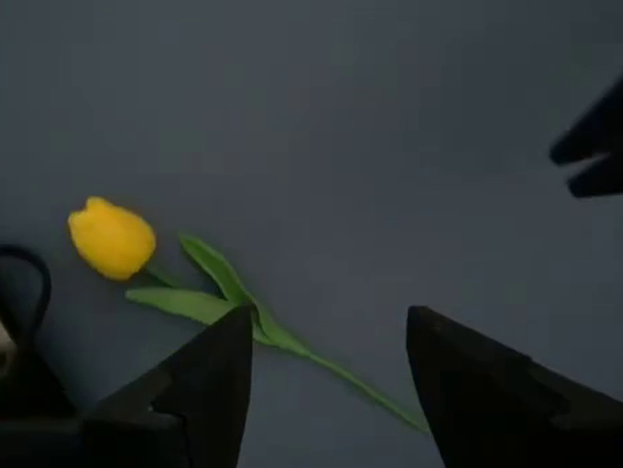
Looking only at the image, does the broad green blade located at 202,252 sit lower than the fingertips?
no
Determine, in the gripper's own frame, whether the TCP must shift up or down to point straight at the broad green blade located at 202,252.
down
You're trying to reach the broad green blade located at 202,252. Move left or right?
left
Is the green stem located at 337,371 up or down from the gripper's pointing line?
down
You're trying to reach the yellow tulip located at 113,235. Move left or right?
left
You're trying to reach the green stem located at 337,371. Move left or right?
right
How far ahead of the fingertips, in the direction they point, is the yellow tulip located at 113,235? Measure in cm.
13 centimeters
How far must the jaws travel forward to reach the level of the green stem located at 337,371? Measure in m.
0.16 meters
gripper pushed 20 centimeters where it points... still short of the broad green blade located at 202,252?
no
